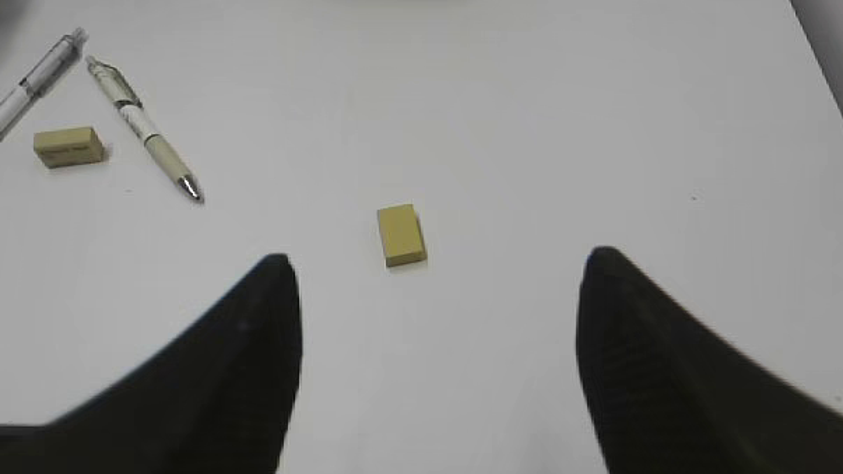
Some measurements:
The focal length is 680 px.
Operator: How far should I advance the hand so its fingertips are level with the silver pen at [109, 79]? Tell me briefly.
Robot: That'd be 33.3 centimetres.
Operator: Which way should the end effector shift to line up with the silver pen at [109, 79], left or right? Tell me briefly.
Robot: Left, as far as I can tell.
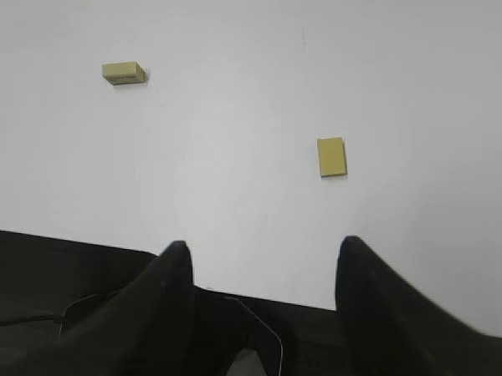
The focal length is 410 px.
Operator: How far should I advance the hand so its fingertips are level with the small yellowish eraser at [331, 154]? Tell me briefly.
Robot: That'd be 22.1 centimetres.
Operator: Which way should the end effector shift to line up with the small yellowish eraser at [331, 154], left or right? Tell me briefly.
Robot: Right, as far as I can tell.
